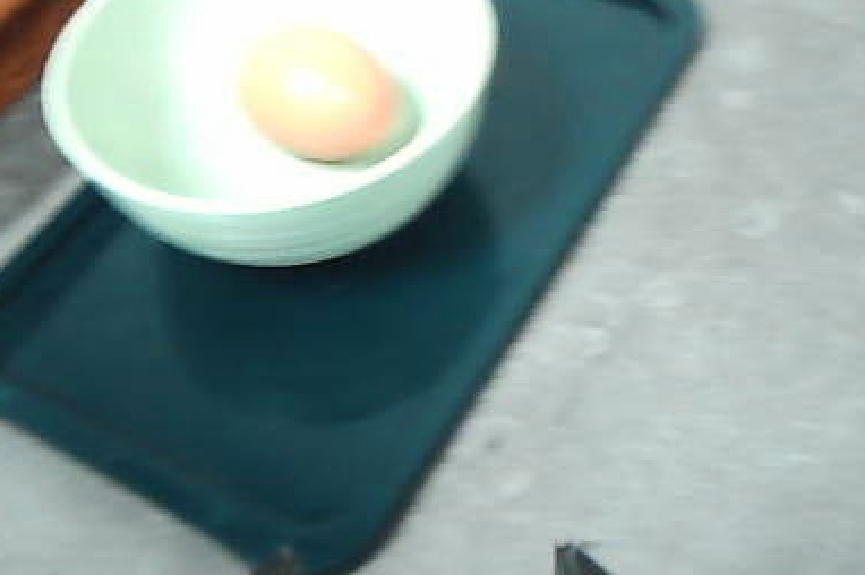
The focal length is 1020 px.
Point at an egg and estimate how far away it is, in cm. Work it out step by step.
Position in the image: (320, 96)
Opposite edges: (277, 142), (368, 51)
Size in pixels = sqrt((368 - 277)^2 + (142 - 51)^2) = 129 px
Physical size ≈ 4.2 cm
Depth = focal length * physical size / size in pixels = 1020 * 4.2 / 129 = 33.2 cm
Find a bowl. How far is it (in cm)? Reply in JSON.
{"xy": [139, 84], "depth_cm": 33.8}
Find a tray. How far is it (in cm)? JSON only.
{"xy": [279, 406], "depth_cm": 30.6}
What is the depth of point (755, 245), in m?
0.328
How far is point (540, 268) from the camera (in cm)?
32.3
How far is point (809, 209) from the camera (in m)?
0.334
